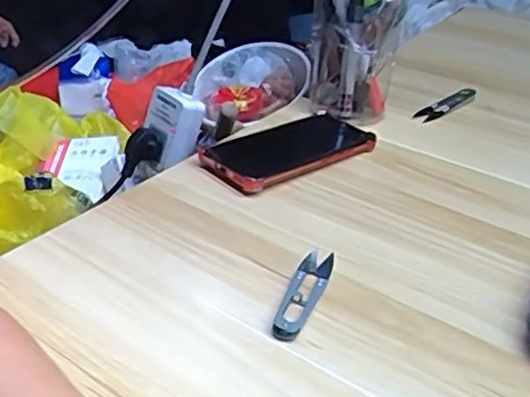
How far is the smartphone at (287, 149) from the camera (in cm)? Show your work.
Opposite edges: (219, 178), (373, 132)
True size parallel to the image plane ≈ 15.4 cm
Size in pixels = sqrt((373 - 219)^2 + (178 - 132)^2) = 161 px
Focal length ≈ 620 px
Distance = focal length * true size / size in pixels = 620 * 15.4 / 161 = 59.3 cm
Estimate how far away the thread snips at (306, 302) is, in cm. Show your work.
Opposite edges: (331, 252), (286, 342)
True size parallel to the image plane ≈ 7.0 cm
Size in pixels = sqrt((331 - 286)^2 + (342 - 252)^2) = 101 px
Distance = focal length * true size / size in pixels = 620 * 7.0 / 101 = 43.0 cm
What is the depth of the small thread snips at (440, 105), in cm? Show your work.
Opposite edges: (413, 119), (474, 89)
True size parallel to the image plane ≈ 7.6 cm
Size in pixels = sqrt((474 - 413)^2 + (119 - 89)^2) = 68 px
Distance = focal length * true size / size in pixels = 620 * 7.6 / 68 = 69.3 cm
